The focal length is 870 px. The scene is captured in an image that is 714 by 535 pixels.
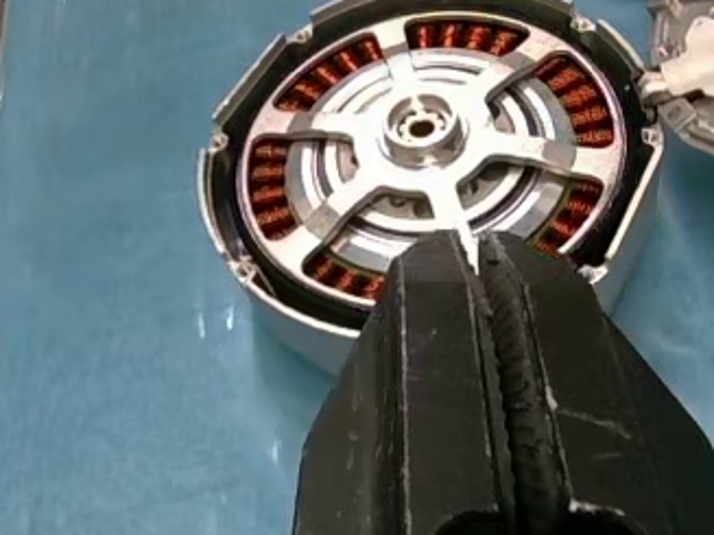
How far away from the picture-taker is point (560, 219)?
6.70 inches

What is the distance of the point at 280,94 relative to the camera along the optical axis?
0.661 feet

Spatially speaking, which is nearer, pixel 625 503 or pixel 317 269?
pixel 625 503

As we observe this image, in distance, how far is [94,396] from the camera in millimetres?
211

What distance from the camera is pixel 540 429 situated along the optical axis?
0.07 m

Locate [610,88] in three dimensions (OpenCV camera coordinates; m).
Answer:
(0.055, -0.039, 0.183)

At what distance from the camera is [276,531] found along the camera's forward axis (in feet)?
0.62

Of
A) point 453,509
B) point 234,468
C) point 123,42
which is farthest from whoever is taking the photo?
point 123,42

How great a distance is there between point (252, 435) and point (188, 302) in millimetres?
39

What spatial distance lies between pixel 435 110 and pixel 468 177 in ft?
0.07

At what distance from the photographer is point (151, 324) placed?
21.7 cm

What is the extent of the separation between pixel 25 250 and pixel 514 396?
19.5 centimetres

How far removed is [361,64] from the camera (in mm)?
206

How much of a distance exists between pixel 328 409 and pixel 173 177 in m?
0.17

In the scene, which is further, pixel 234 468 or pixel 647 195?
pixel 234 468

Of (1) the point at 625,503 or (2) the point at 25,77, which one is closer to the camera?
(1) the point at 625,503

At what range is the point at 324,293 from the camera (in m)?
0.17

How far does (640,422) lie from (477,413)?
1.3cm

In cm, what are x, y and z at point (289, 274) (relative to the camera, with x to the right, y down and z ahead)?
(-1.3, 0.1, 17.4)

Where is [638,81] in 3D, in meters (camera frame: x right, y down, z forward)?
(0.059, -0.039, 0.177)

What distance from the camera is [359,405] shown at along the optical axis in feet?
0.24

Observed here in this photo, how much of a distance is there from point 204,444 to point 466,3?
4.75 inches

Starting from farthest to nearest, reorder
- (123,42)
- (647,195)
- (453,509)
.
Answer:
1. (123,42)
2. (647,195)
3. (453,509)
